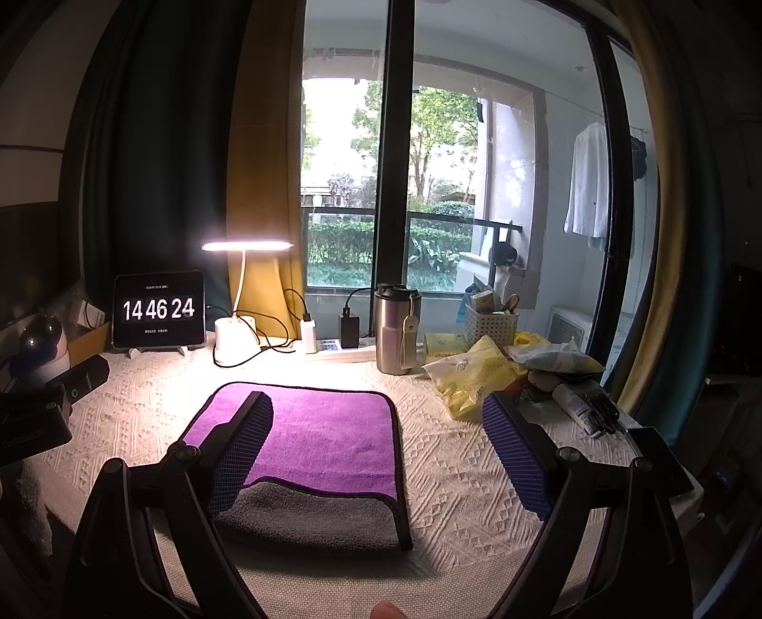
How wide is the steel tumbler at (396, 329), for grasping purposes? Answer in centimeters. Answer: 8.5 centimeters.
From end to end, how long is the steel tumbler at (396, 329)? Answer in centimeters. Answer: 17.7 centimeters.
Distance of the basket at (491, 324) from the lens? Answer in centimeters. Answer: 57.6 centimeters.
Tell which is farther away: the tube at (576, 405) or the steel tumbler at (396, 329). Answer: The steel tumbler.
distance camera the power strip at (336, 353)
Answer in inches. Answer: 23.5 inches.
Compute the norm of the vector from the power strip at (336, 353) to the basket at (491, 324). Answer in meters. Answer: 0.325 meters.
